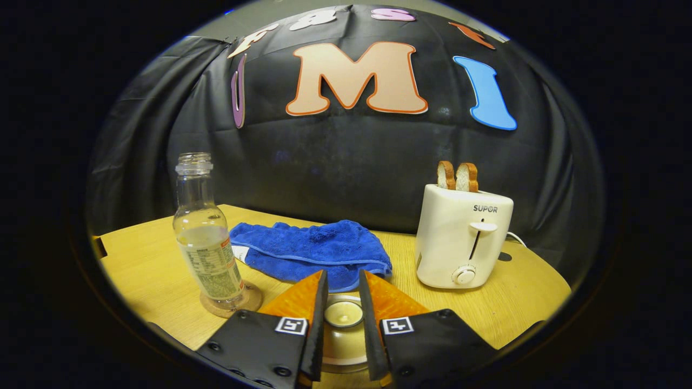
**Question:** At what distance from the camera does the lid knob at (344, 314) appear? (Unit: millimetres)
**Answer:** 95 mm

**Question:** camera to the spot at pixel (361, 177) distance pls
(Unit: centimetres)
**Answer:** 43.9 cm

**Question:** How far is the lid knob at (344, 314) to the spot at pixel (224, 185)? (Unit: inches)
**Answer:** 29.7 in

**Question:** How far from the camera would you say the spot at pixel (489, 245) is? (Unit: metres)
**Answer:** 0.162 m

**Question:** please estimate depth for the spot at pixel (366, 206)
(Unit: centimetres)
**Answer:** 46.8 cm

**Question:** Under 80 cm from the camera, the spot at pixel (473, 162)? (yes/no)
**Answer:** yes

